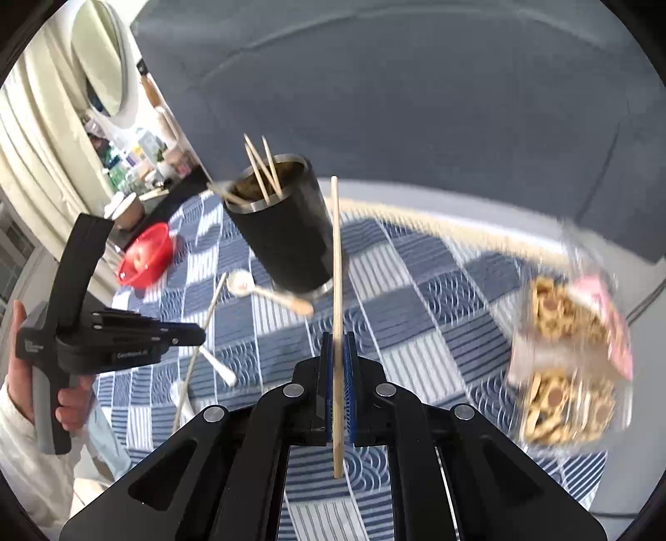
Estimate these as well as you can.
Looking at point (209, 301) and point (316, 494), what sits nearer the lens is point (316, 494).
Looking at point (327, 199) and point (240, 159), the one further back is point (240, 159).
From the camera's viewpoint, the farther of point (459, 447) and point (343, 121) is point (343, 121).
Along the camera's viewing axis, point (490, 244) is 31.3 cm out.
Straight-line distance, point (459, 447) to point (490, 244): 33.4 cm.
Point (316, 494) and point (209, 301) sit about 32.8 cm from each other.
